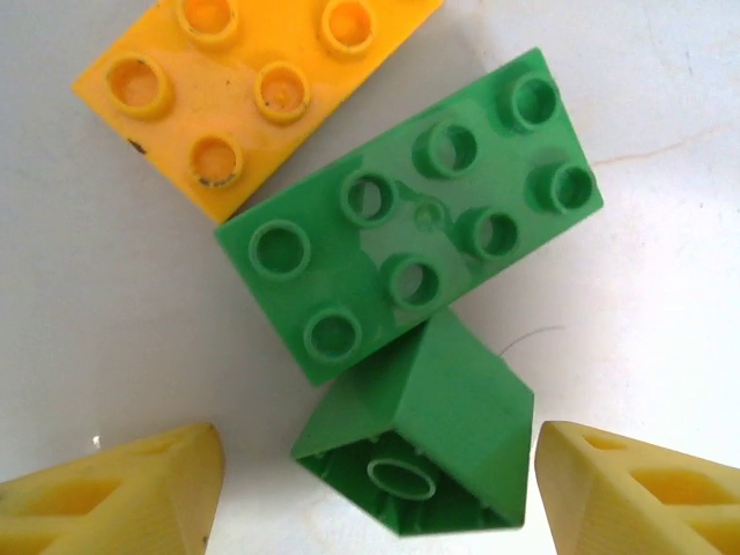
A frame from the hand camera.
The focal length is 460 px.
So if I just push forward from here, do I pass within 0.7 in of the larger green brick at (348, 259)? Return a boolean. False
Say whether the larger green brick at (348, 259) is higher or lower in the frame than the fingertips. Higher
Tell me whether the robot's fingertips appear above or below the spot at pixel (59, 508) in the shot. Above
